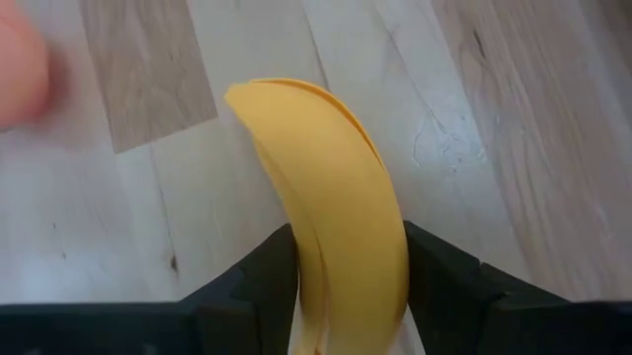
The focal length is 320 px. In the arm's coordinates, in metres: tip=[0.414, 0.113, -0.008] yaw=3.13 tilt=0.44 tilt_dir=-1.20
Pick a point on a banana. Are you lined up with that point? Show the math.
Banana: at (331, 207)
Going straight down, the gripper lands at: (348, 233)
Error right in the image ~ -0.003 m
Error up in the image ~ 0.010 m
Image right, in the arm's axes = (cos(yaw), sin(yaw)) = (cos(3.13), sin(3.13)) = (-1.000, 0.012)
Image up, in the arm's axes = (-sin(yaw), cos(yaw)) = (-0.012, -1.000)
Move = error right * image right + error up * image up = -0.003 * (-1.000, 0.012) + 0.010 * (-0.012, -1.000) = (0.003, -0.010) m
Target = tip + move = (0.414, 0.113) + (0.003, -0.010) = (0.417, 0.103) m
Length of the move = sqrt(0.003**2 + (-0.010)**2) = 0.010 m
Lined up (within 0.02 m)? 0.010 < 0.02, so yes
